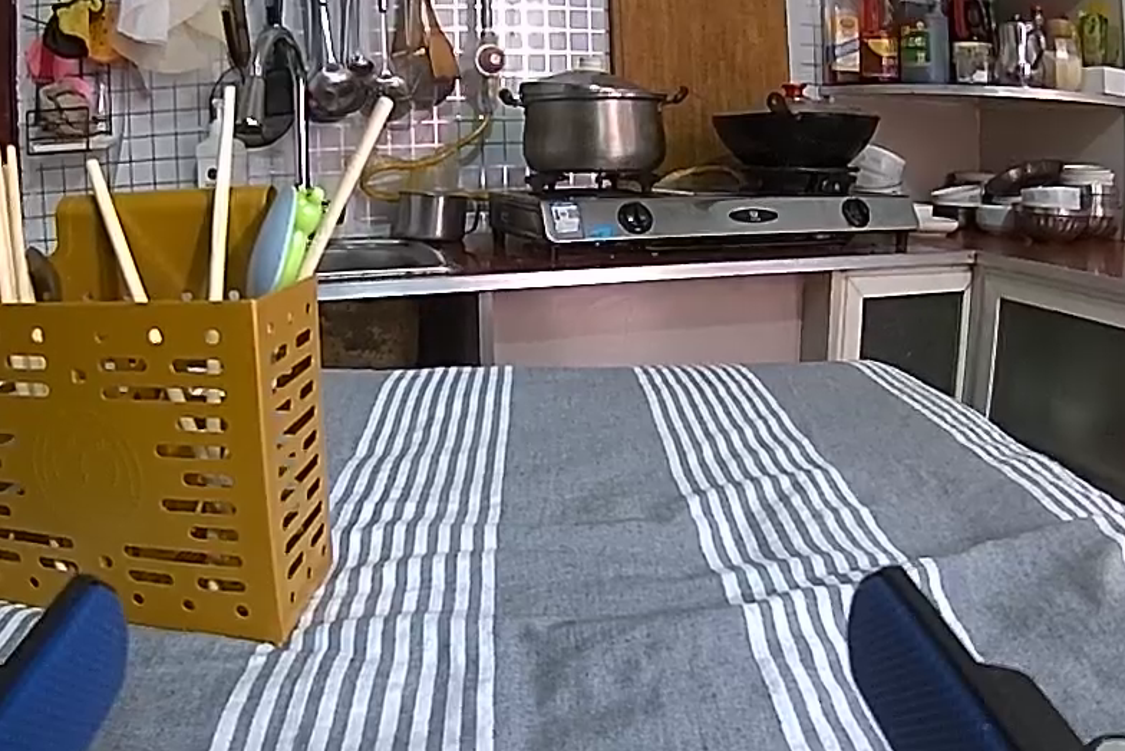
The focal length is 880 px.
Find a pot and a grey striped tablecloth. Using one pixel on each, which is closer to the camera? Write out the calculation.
Pot: pixel (596, 122), depth ≈ 139.8 cm
Grey striped tablecloth: pixel (596, 668), depth ≈ 27.9 cm
Comparison: 27.9 < 139.8
Closer: grey striped tablecloth
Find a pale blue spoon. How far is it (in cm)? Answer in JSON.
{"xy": [280, 237], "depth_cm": 33.8}
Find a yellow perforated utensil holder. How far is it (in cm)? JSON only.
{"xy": [144, 453], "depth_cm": 30.2}
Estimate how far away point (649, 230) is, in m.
1.320
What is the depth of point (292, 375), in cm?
32.2
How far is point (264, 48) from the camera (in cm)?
154.2
